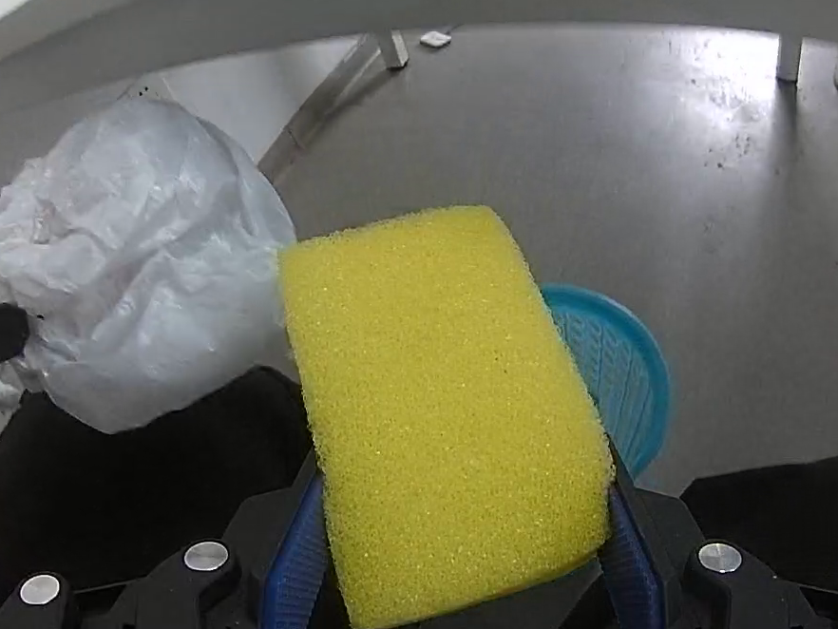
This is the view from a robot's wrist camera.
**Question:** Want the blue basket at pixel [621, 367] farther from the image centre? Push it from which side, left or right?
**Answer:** left

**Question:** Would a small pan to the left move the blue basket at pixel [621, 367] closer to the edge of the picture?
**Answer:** yes

